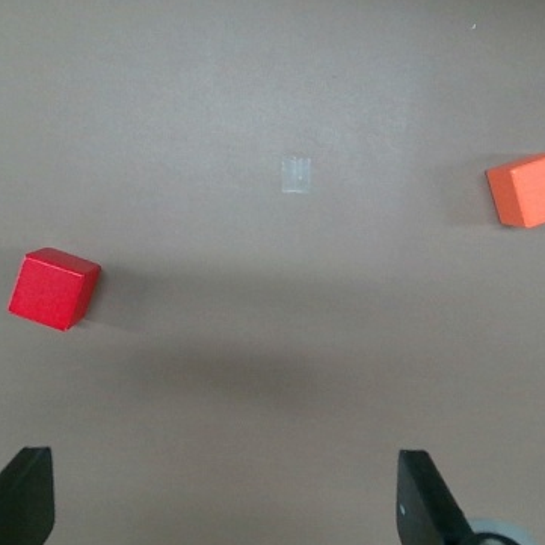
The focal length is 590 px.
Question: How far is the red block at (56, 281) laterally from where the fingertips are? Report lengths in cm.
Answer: 15.1 centimetres to the left.

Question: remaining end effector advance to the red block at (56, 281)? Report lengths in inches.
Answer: Roughly 11.4 inches ahead of the tips.

